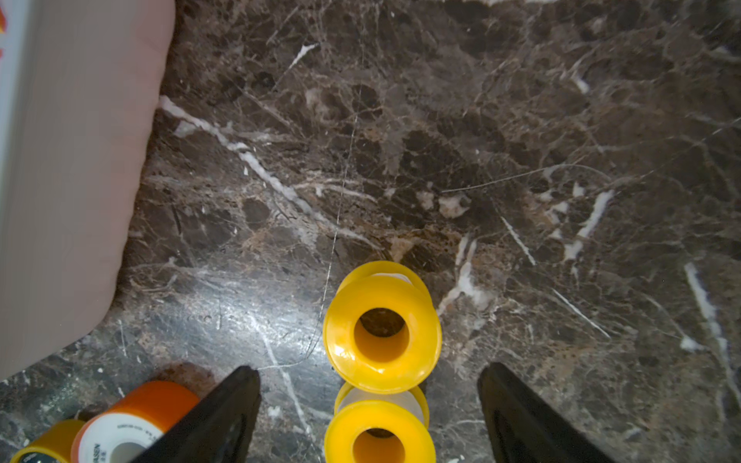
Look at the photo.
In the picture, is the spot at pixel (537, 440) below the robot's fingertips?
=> Yes
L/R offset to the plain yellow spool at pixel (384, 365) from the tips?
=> Right by 7 mm
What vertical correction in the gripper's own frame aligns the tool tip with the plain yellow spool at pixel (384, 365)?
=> Down by 26 mm
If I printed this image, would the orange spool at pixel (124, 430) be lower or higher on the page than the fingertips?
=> Lower
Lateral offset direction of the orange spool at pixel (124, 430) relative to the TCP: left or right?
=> Left
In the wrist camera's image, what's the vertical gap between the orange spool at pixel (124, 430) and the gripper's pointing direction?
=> Down by 72 mm
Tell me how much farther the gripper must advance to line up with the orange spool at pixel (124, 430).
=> Approximately 20 mm
